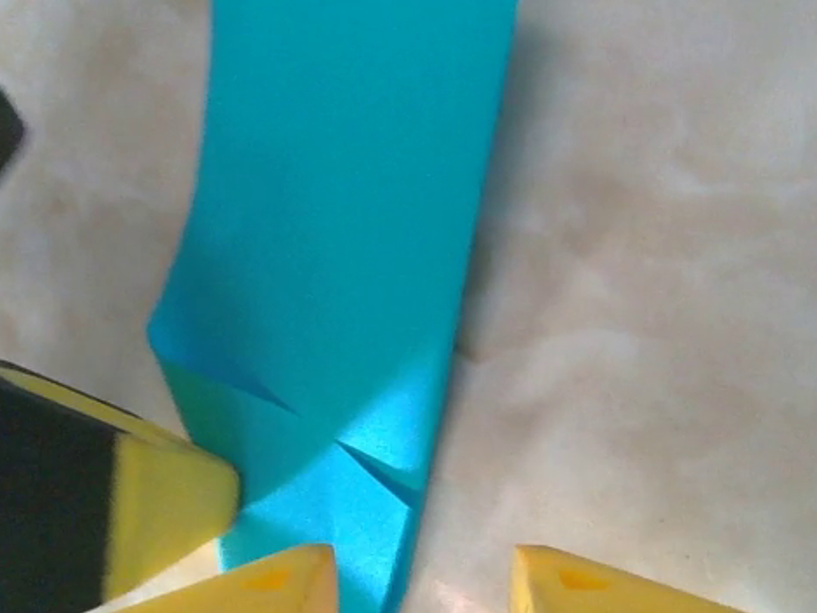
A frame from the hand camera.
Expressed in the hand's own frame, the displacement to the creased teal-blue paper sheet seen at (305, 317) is 28mm to the left, 1mm up and 80mm forward.
